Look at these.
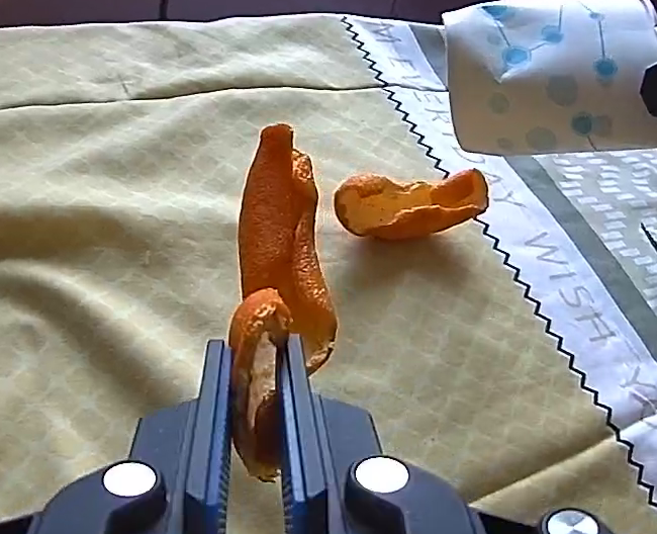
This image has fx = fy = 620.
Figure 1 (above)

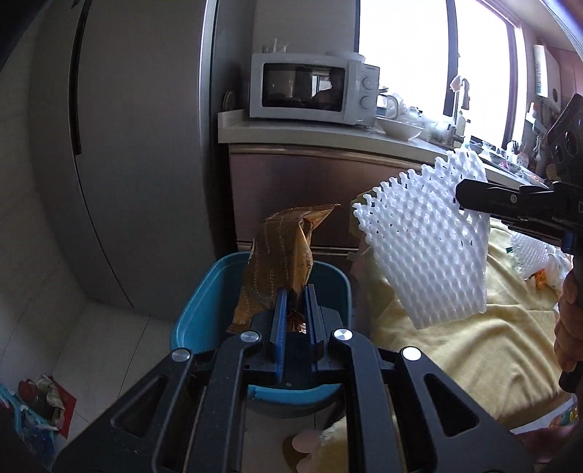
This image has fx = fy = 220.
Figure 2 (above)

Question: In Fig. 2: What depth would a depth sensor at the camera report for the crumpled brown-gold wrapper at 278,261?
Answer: 13.5 cm

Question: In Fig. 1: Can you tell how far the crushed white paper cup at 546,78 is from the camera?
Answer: 18.6 cm

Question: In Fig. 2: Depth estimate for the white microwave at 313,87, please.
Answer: 63.7 cm

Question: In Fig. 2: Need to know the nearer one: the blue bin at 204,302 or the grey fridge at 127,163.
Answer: the blue bin

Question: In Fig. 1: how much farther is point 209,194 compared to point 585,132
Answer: 7.5 cm

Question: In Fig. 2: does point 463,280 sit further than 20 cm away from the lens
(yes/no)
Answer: no

